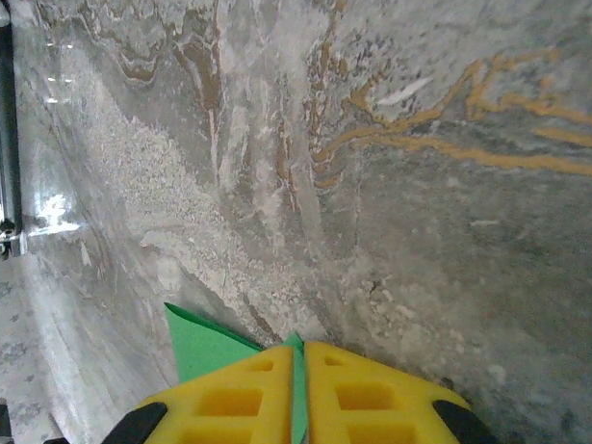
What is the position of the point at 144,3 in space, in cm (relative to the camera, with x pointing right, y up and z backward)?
(-5.2, 7.5, -12.7)

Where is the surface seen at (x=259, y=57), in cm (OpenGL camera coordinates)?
(-0.9, 4.0, -9.1)

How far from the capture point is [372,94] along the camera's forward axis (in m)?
0.071

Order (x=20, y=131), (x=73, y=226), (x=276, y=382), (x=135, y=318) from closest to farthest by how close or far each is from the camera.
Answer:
(x=276, y=382), (x=135, y=318), (x=73, y=226), (x=20, y=131)

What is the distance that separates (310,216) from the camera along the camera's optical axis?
0.089m

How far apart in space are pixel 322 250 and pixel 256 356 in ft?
0.092

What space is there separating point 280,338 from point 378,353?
1.36 inches

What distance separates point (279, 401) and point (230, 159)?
0.068 m

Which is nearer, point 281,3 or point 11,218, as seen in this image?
point 281,3

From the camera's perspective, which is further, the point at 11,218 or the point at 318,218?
the point at 11,218

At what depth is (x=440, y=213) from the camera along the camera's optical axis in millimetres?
66

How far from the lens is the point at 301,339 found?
0.101m

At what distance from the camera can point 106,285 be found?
0.231m

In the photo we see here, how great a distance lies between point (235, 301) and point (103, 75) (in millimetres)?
123

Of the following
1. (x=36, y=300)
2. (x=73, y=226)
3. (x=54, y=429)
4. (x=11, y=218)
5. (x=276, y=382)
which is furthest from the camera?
(x=54, y=429)

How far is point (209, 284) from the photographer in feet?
0.436

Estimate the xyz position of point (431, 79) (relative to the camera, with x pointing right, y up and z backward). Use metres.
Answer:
(0.023, 0.024, -0.062)

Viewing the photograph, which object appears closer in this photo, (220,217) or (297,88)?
(297,88)

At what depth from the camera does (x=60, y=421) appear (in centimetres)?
57.0

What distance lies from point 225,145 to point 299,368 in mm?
64

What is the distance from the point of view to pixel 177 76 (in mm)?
121

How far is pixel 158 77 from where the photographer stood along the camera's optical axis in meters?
0.131

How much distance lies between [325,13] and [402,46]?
2.0 centimetres
